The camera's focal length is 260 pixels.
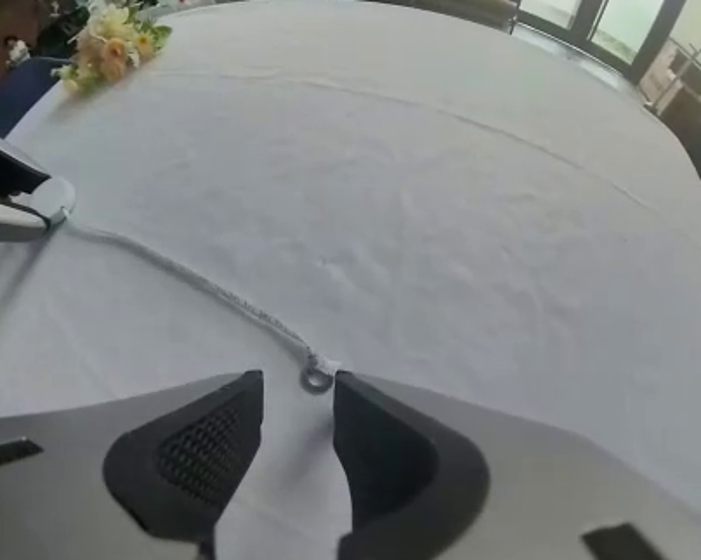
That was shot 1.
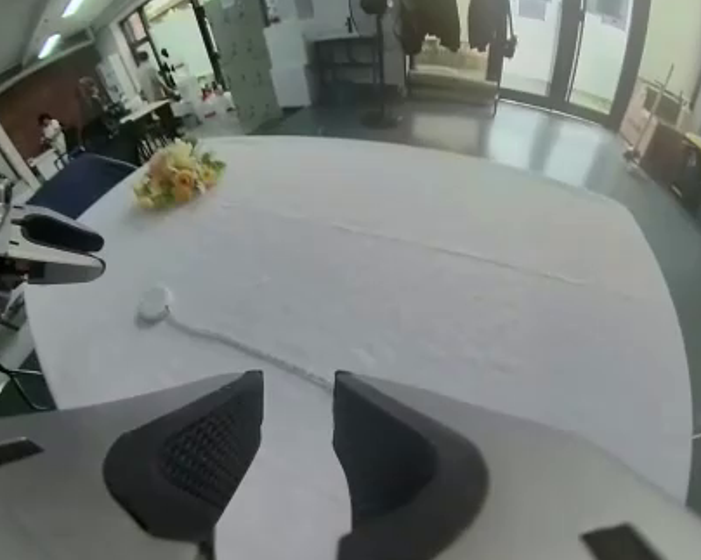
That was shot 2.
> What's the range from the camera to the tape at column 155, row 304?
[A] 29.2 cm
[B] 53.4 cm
A
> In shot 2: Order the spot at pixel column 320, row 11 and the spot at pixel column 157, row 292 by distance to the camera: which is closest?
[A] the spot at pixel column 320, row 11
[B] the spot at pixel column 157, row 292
B
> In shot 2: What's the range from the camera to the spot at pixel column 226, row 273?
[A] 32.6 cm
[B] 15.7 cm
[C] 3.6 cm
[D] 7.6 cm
A
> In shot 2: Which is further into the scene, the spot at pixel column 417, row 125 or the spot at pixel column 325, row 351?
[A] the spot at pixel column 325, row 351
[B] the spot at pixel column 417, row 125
B
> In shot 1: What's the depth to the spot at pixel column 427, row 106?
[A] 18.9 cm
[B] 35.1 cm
A
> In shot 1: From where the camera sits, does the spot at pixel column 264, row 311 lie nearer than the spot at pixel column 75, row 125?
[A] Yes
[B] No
A
